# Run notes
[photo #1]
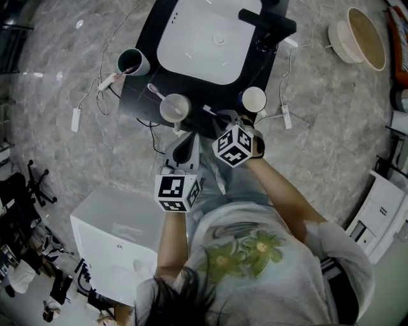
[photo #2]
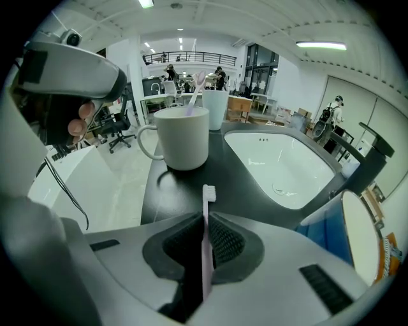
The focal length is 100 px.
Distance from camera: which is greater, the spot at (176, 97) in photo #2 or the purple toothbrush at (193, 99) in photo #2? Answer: the spot at (176, 97) in photo #2
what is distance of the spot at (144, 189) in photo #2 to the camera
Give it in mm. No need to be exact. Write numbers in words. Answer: nine hundred seventy-four millimetres
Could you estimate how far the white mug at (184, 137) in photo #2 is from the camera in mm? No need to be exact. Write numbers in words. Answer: one hundred thirty-four millimetres
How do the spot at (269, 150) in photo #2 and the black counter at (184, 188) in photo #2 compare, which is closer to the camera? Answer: the black counter at (184, 188) in photo #2
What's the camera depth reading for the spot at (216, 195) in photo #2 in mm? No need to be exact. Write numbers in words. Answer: one hundred forty-six millimetres
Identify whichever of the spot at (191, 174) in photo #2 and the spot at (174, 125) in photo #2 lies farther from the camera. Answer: the spot at (191, 174) in photo #2
